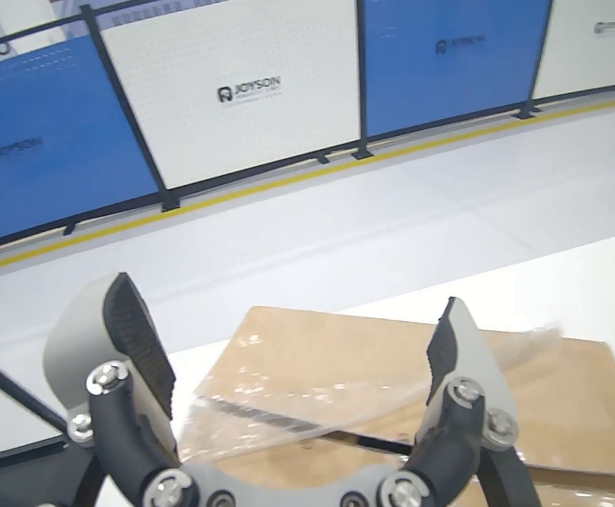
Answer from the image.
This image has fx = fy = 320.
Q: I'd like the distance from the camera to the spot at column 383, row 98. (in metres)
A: I'd estimate 2.411 metres.
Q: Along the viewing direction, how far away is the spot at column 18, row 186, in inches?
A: Roughly 75.2 inches.
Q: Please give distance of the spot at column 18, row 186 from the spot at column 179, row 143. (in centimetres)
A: It's about 106.9 centimetres.
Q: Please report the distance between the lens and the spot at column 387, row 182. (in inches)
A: About 85.6 inches.
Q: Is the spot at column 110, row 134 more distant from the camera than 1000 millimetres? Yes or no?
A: Yes.
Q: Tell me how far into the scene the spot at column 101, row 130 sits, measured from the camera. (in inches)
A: Maybe 75.2 inches.
